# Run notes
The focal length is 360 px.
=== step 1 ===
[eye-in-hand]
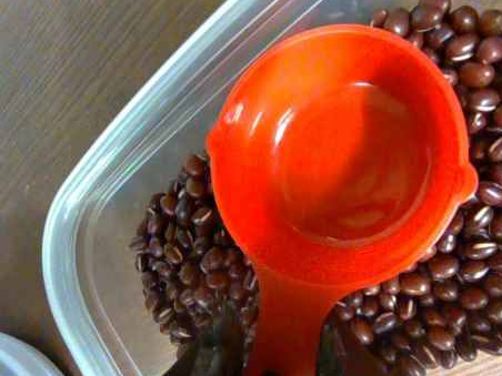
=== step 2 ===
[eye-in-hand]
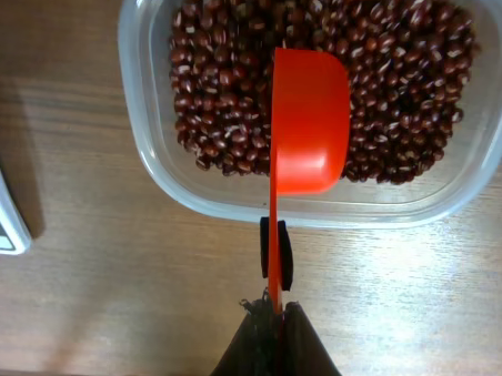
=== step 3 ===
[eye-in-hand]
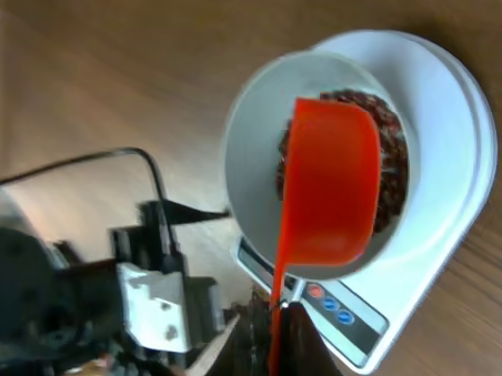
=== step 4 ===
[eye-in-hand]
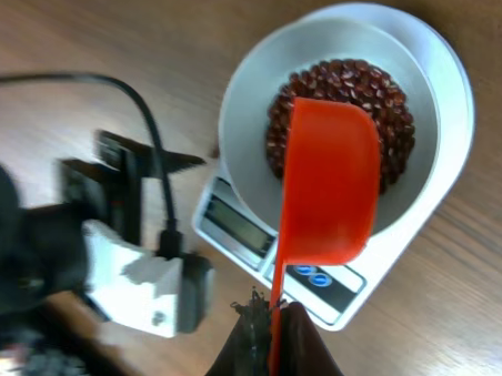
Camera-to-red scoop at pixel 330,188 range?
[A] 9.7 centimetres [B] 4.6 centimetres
[A] 9.7 centimetres
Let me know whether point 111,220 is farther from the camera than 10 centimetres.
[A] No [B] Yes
[B] Yes
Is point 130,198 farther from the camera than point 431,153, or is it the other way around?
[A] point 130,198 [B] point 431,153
[A] point 130,198
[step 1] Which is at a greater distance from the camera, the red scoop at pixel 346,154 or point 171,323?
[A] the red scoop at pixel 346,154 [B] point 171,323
[B] point 171,323
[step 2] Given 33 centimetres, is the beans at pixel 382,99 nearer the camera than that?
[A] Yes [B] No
[A] Yes
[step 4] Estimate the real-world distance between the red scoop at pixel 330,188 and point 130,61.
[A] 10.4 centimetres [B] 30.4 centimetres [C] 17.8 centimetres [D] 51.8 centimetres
[B] 30.4 centimetres
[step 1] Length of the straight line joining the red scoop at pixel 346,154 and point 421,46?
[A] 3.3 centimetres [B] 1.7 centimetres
[A] 3.3 centimetres
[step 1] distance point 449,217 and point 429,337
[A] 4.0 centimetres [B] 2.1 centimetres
[A] 4.0 centimetres
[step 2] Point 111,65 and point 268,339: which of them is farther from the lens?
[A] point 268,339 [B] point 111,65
[B] point 111,65
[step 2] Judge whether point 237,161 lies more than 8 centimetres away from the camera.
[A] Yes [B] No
[A] Yes
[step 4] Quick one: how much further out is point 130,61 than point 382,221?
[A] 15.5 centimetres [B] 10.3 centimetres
[A] 15.5 centimetres
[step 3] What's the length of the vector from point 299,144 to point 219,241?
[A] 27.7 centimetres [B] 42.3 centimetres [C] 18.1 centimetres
[A] 27.7 centimetres
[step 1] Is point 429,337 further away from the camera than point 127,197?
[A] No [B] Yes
[A] No
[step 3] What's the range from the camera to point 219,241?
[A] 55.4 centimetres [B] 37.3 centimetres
[B] 37.3 centimetres
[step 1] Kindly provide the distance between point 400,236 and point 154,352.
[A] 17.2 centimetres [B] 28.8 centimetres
[A] 17.2 centimetres
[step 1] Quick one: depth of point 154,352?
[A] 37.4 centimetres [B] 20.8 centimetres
[B] 20.8 centimetres
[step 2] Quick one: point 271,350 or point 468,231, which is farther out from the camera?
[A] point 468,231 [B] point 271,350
[A] point 468,231
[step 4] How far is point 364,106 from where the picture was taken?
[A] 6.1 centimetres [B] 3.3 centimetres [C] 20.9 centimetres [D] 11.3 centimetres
[C] 20.9 centimetres
